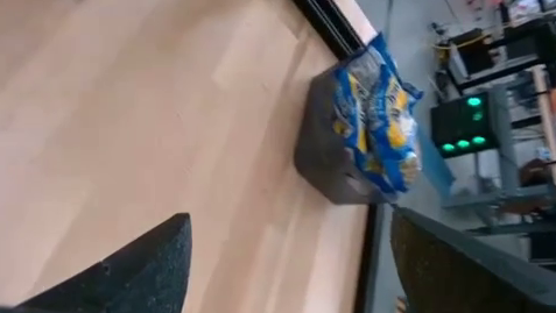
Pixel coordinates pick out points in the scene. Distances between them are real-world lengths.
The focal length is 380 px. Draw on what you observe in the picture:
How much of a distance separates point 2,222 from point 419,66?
387.0 cm

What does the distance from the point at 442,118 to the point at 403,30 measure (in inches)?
34.72

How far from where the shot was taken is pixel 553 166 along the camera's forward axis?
297.6 centimetres

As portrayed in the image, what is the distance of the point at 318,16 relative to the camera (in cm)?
61.8

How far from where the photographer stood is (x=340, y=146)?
44.6cm

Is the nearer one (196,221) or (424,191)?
(196,221)

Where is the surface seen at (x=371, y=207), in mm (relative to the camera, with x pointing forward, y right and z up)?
(622, 149, -83)

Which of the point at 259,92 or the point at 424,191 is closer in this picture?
the point at 259,92

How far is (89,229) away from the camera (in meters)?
0.283

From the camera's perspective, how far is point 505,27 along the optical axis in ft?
13.725

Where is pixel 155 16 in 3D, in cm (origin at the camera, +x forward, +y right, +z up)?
(38.5, -12.7, 14.4)

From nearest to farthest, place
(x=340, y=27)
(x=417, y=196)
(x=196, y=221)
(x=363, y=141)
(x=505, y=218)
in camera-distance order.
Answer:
(x=196, y=221)
(x=363, y=141)
(x=340, y=27)
(x=417, y=196)
(x=505, y=218)

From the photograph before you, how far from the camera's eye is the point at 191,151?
37.9 centimetres

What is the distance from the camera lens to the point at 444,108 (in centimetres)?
366.1

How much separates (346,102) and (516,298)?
0.422m

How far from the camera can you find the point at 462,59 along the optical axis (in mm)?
4305

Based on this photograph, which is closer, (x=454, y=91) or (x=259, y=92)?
(x=259, y=92)

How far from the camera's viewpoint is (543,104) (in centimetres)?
331.3

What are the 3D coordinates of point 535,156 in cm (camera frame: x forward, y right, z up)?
(336.4, 216.9, -0.4)

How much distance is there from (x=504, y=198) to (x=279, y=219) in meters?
3.252

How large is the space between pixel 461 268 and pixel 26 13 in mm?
344

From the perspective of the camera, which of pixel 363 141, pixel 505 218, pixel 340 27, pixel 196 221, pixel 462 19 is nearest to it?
pixel 196 221

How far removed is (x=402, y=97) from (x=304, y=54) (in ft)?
0.548
